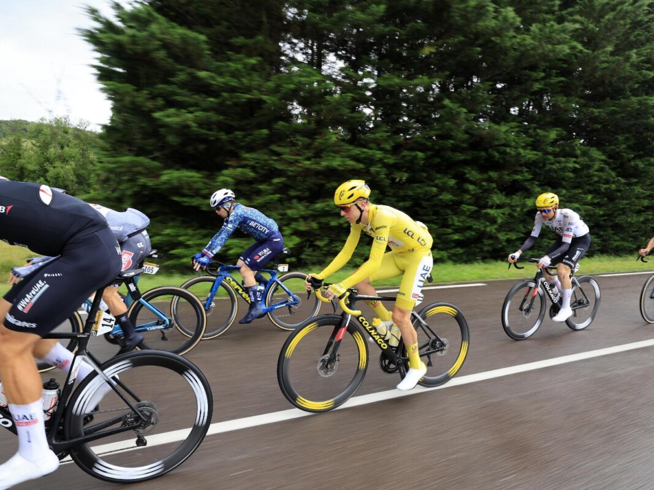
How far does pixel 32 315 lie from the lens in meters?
2.39

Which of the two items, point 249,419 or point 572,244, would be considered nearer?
point 249,419

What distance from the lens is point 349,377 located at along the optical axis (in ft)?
13.1

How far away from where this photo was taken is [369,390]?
4.24m

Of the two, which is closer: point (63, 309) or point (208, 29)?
point (63, 309)

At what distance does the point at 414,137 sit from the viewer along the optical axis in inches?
508

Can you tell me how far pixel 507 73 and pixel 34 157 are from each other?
140 ft

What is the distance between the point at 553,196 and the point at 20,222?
618 centimetres

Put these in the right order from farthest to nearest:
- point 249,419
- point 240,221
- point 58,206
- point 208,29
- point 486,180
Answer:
1. point 486,180
2. point 208,29
3. point 240,221
4. point 249,419
5. point 58,206

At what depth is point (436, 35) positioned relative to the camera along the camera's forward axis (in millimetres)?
12669

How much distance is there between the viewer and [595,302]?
265 inches

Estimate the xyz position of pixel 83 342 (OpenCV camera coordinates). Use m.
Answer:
(-1.44, 0.58, 2.71)

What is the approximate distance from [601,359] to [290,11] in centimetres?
1034

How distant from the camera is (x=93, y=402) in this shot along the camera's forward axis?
8.79 ft

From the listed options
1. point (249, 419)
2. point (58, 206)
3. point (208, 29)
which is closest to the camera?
point (58, 206)

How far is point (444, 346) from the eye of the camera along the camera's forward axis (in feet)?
14.6

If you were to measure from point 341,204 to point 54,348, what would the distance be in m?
2.32

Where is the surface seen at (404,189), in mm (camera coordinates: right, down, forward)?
(2251, -1603, 13180)

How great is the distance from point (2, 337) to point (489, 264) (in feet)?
42.3

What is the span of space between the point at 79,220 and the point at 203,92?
350 inches

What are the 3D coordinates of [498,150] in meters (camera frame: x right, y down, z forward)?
(5.29, -2.93, 14.11)

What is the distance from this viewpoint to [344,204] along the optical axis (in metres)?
3.88

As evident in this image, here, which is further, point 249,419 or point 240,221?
point 240,221
